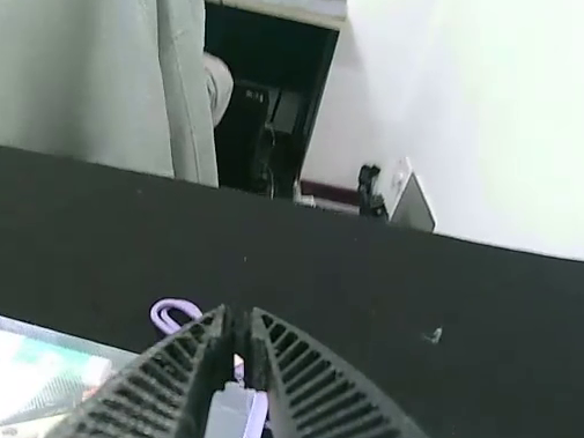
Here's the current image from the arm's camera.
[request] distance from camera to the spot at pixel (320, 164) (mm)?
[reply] Looks like 1774 mm.
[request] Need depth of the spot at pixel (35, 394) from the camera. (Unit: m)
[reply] It's roughly 0.332 m from the lens.
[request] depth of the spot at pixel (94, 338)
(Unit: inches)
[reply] About 14.6 in.
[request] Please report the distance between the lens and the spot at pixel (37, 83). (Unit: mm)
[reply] It's roughly 651 mm from the lens.
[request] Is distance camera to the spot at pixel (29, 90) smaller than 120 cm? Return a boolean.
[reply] true
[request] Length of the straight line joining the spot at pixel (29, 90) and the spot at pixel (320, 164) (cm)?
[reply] Close to 120.1 cm.
